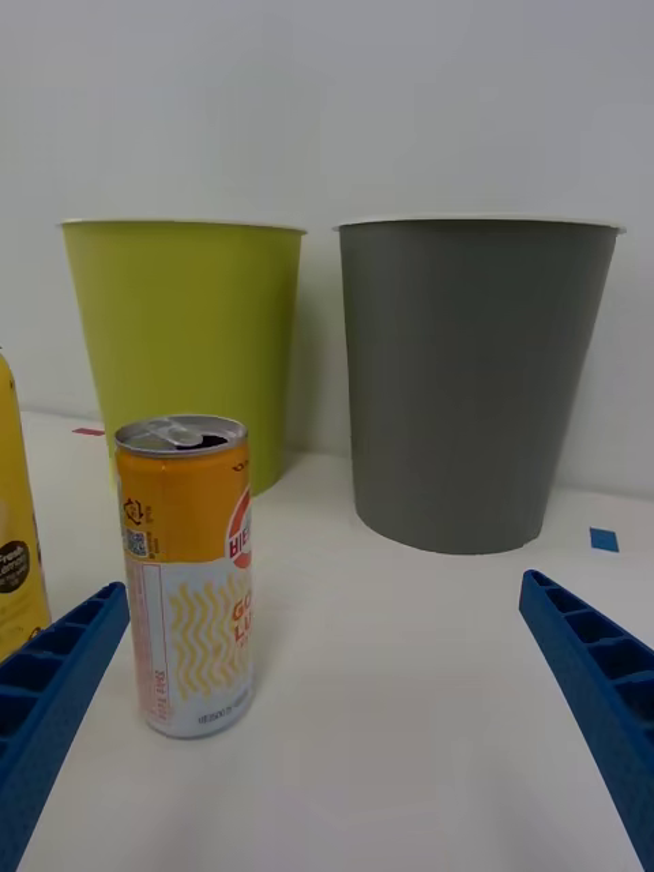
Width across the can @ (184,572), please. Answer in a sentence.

I'd estimate 2 inches.

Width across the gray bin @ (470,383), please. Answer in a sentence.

I'd estimate 7 inches.

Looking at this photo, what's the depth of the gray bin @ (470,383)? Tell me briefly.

Depth: 14 inches.

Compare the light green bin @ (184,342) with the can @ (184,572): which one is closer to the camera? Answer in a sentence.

That's the can.

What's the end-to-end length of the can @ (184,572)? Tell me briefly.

About 5 inches, I think.

